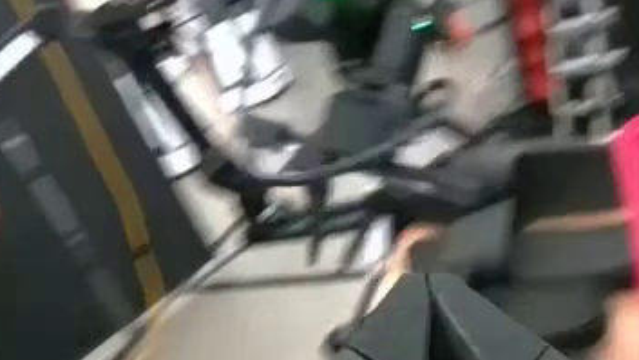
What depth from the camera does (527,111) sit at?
2666 millimetres

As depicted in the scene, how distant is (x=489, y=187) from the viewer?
2.229 feet

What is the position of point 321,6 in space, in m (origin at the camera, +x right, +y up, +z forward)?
(0.002, 0.119, 0.406)

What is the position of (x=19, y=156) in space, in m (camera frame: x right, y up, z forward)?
(-1.115, 0.086, 2.265)

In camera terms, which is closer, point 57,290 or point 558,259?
point 558,259

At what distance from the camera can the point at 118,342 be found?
8.064 feet

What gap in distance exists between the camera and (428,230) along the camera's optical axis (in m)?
0.787

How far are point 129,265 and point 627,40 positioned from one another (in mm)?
2322

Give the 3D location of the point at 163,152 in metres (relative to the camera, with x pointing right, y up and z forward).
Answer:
(-0.709, 0.123, 2.752)

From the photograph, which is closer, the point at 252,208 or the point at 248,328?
the point at 252,208

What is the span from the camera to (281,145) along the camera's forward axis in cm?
46.1

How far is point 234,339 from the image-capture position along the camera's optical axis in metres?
2.211

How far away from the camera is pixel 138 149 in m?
2.655

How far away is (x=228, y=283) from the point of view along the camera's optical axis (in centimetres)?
265.4

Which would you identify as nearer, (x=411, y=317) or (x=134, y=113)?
(x=411, y=317)

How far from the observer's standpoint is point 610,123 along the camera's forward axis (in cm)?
221.7

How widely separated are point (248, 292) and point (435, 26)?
85.34 inches

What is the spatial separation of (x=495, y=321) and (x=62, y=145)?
2.539 m

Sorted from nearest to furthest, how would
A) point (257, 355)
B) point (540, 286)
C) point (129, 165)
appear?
point (540, 286), point (257, 355), point (129, 165)

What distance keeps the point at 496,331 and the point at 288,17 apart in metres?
0.357

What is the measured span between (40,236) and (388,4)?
7.196 ft

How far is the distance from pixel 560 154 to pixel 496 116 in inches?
87.56

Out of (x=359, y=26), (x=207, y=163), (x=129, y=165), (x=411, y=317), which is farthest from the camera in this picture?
(x=129, y=165)
